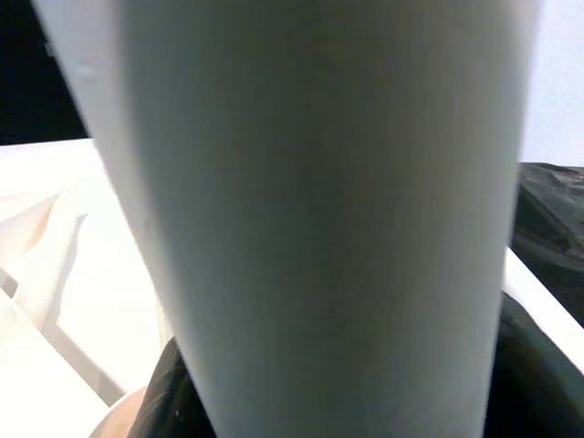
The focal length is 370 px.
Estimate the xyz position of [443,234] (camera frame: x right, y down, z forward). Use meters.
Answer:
(0.024, 0.003, 0.058)

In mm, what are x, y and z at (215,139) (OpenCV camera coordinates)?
(-9, -9, 45)

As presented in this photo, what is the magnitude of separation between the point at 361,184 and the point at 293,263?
0.013 meters

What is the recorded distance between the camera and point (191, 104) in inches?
1.77

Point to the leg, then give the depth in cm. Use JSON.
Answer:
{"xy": [319, 229], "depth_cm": 4.7}

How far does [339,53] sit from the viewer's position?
0.042 metres

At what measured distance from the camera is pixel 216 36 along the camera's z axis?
1.66 inches

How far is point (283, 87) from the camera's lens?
0.139ft

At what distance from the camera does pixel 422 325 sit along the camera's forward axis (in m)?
0.055

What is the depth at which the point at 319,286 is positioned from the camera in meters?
0.049

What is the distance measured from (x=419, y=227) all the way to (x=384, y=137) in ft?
0.047

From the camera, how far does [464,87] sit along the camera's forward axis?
72mm

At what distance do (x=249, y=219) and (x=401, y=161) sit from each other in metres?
0.021

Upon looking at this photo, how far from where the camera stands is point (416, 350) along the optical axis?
55mm
